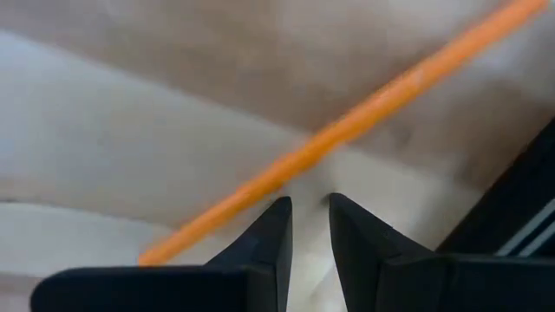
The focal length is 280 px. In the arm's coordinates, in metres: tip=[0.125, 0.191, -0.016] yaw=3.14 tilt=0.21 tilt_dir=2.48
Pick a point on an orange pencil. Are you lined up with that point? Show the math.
Orange pencil: at (347, 130)
Where the gripper would land: (309, 203)
Gap right in the image ≈ 0.012 m
Gap up in the image ≈ 0.030 m
Image right, in the arm's axes = (cos(yaw), sin(yaw)) = (cos(3.14), sin(3.14)) = (-1.000, 0.002)
Image up, in the arm's axes = (-sin(yaw), cos(yaw)) = (-0.002, -1.000)
Move = gap right · image right + gap up · image up = 0.012 · (-1.000, 0.002) + 0.030 · (-0.002, -1.000) = (-0.012, -0.030) m
Goal = tip + move = (0.125, 0.191) + (-0.012, -0.030) = (0.113, 0.161) m
Distance to move = √((-0.012)² + (-0.030)²) = 0.032 m
Lined up (within 0.02 m)? 0.032 ≥ 0.02, so no
